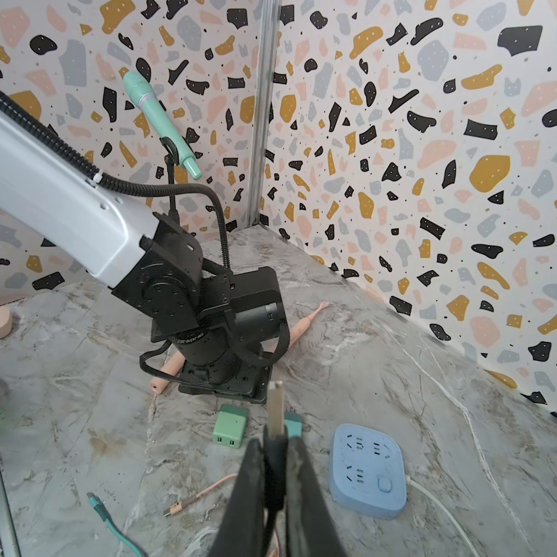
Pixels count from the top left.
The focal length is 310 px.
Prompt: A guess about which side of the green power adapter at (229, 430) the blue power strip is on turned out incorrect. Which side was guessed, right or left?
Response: left

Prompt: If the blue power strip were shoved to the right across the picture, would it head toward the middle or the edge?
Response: the edge

